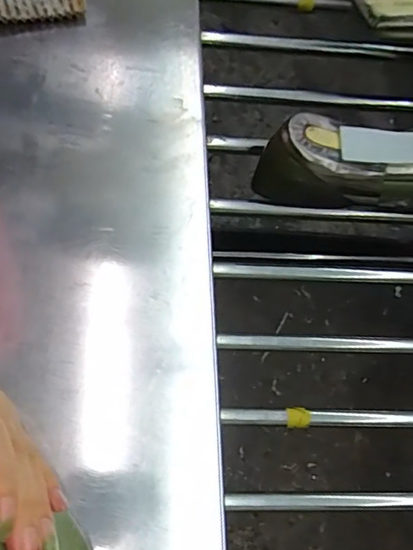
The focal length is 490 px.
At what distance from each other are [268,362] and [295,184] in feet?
0.75

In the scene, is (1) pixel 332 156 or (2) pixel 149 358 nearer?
(1) pixel 332 156

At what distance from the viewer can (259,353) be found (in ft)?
1.95

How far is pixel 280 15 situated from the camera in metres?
0.58

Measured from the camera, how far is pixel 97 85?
43.3cm

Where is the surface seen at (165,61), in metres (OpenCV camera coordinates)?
(-0.040, -0.180, 0.459)

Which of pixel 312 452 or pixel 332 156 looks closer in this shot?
pixel 332 156

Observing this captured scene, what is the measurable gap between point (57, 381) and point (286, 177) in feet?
0.87

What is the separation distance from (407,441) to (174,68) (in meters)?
0.49

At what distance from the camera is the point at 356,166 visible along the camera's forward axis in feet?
1.44

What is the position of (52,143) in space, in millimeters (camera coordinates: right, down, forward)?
(-126, -102, 403)

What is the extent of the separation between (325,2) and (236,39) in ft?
0.37

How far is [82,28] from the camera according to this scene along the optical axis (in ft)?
1.49

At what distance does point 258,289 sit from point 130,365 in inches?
7.24

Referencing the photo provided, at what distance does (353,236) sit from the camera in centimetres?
68.8

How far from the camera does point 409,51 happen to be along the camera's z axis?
549 millimetres

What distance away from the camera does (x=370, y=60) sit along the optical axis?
0.57m

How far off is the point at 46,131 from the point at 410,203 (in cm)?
32.4

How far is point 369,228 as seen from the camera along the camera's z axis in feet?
2.27

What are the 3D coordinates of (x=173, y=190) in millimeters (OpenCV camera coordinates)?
(-29, -64, 407)
